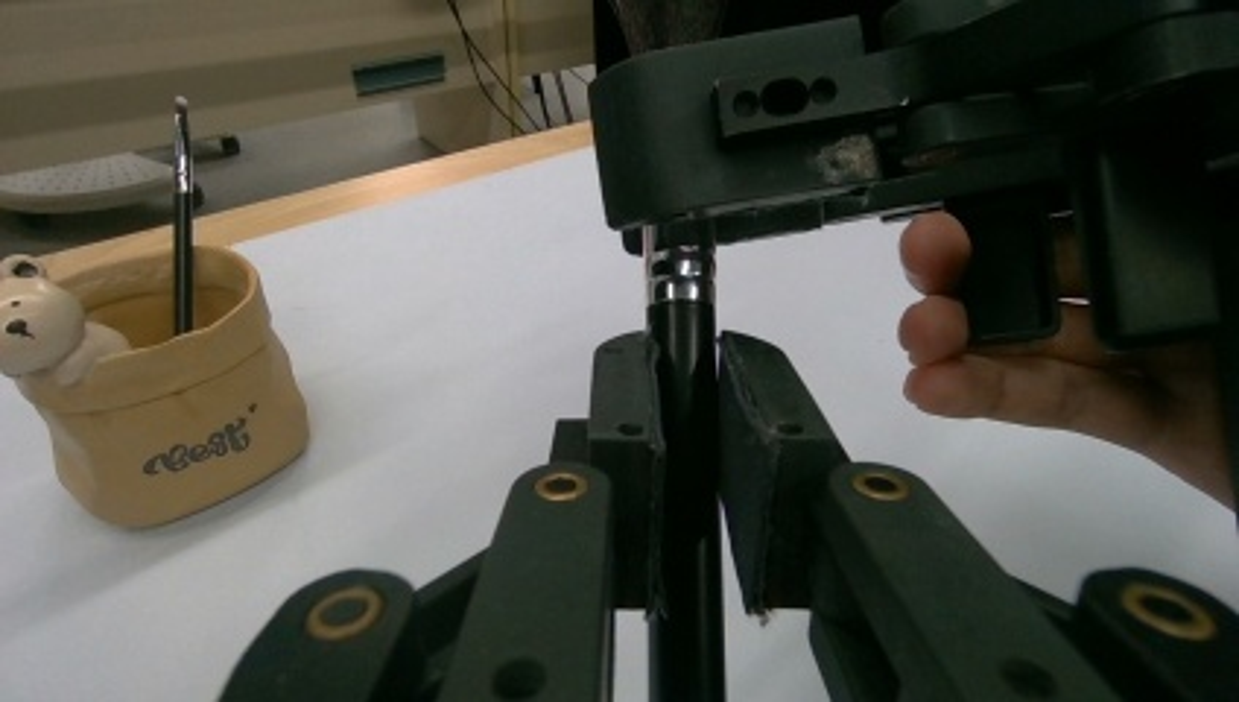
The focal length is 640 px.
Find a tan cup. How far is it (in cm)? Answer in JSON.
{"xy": [179, 425], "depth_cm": 21.5}
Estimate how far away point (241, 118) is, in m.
1.285
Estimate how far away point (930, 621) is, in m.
0.050
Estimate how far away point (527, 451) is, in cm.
27.2
